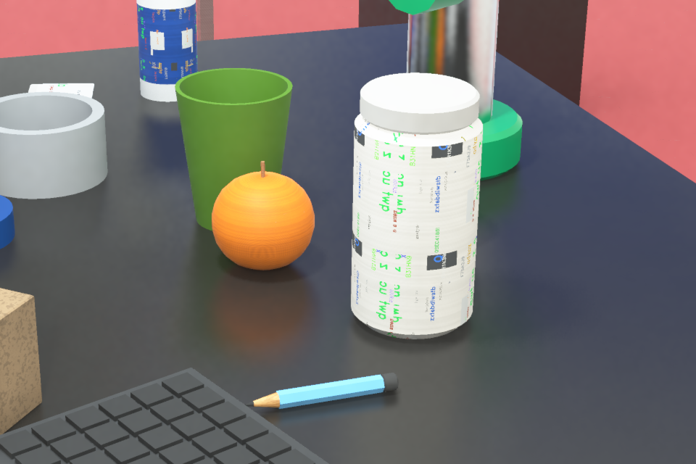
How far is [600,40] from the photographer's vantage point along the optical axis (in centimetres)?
394.0

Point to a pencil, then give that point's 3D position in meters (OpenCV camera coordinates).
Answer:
(328, 391), at (-0.010, 0.085, 0.792)

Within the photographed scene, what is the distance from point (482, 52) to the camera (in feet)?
3.523

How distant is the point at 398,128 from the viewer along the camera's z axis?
31.90 inches

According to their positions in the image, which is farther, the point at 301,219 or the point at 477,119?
the point at 301,219

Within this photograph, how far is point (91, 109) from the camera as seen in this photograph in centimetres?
108.1

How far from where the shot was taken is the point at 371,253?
2.776 ft

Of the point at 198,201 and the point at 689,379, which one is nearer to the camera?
the point at 689,379

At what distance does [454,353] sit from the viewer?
2.784 feet

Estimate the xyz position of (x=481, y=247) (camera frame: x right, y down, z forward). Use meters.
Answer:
(0.088, 0.010, 0.983)

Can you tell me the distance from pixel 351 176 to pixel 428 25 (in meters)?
0.124

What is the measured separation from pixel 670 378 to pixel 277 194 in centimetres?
26.2

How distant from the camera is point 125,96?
125.1 cm

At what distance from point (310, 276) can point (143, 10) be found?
1.239 feet

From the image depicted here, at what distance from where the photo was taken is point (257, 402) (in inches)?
30.82

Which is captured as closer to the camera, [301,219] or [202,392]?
[202,392]

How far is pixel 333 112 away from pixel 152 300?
0.367 meters

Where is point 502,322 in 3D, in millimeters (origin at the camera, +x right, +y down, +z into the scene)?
(92, 54, 884)
